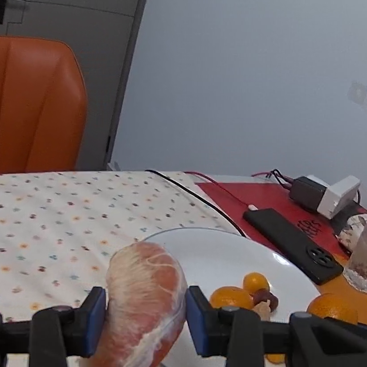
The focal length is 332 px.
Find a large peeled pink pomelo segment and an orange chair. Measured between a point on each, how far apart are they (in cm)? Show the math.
Large peeled pink pomelo segment: at (145, 310), depth ~ 13.0 cm
Orange chair: at (0, 105), depth ~ 82.3 cm
Gap across the image ~ 53.4 cm
Depth gap = 82.3 - 13.0 = 69.3 cm
Total distance = sqrt(gap across the image**2 + depth gap**2) = sqrt(53.4**2 + 69.3**2) = 87.5 cm
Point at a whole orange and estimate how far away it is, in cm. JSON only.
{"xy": [332, 308], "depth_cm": 18.0}
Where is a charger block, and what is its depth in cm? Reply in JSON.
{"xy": [329, 195], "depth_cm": 52.2}
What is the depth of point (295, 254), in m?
0.422
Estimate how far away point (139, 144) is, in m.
1.758
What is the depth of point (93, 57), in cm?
168.6
